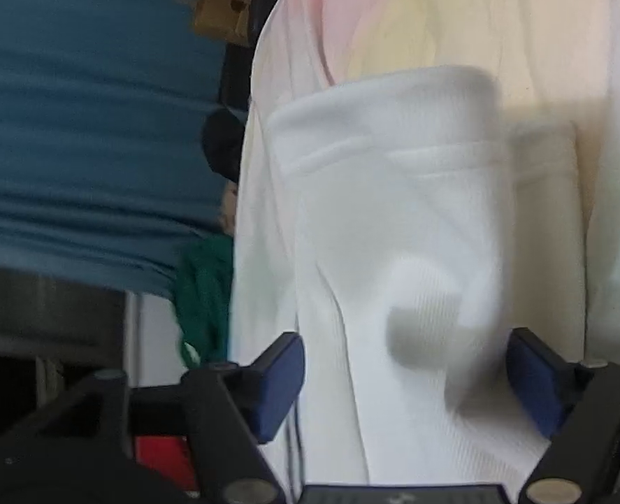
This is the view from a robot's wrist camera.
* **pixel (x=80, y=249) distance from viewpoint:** 1.54 m
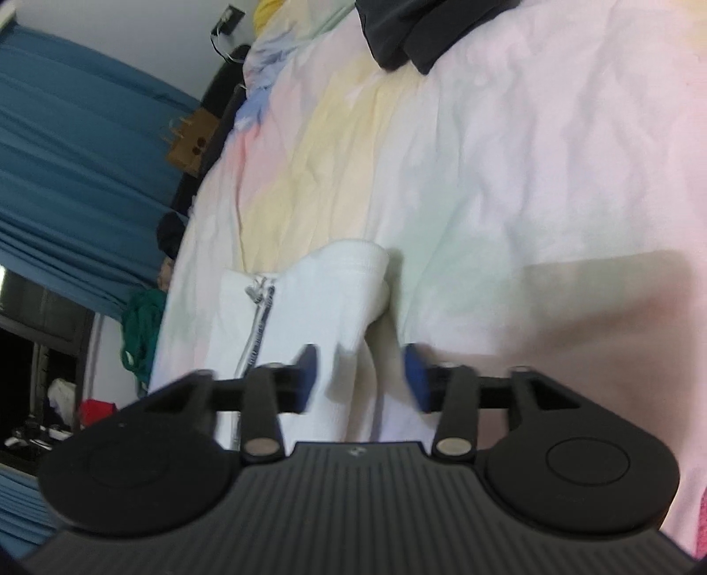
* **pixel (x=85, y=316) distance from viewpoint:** 1.27 m
